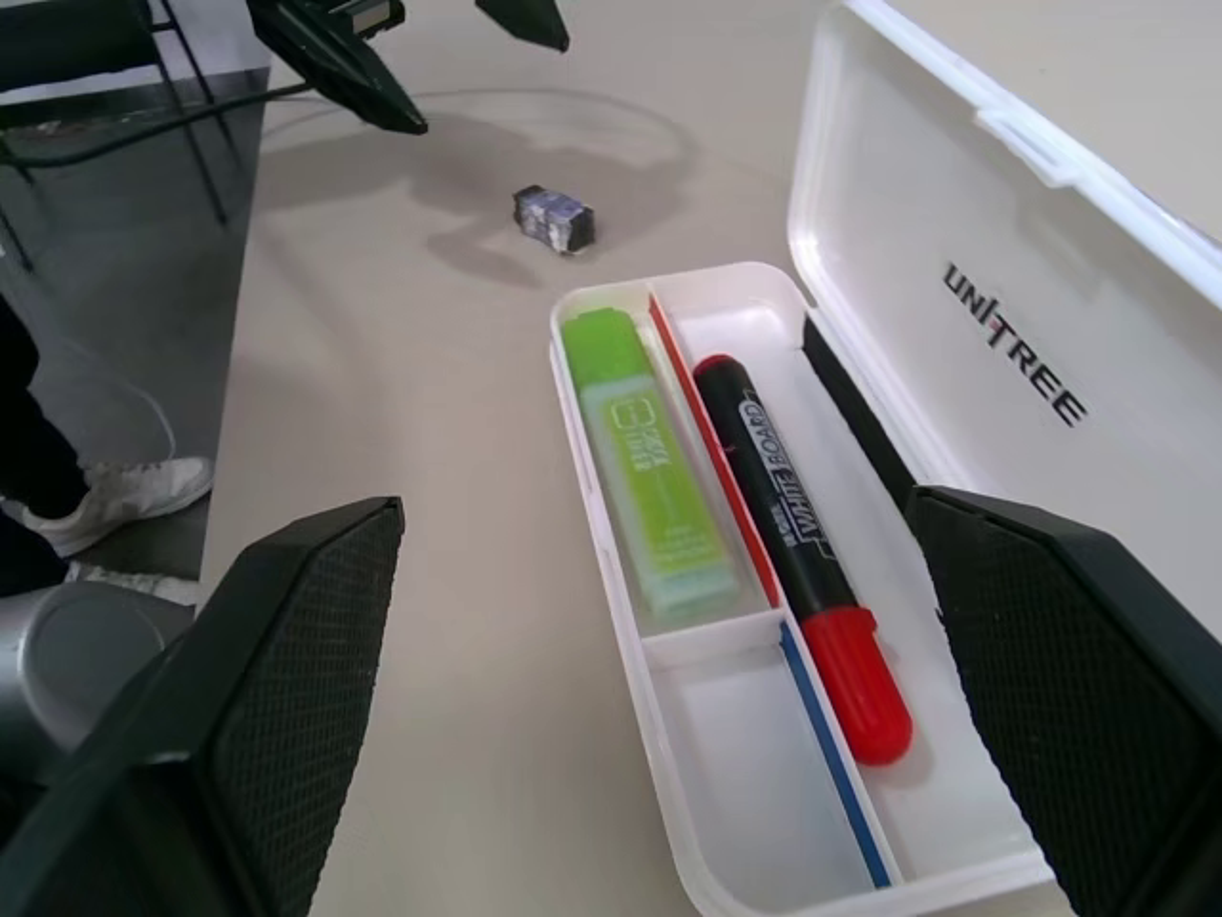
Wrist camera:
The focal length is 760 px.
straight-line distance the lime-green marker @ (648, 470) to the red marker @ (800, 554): 48 mm
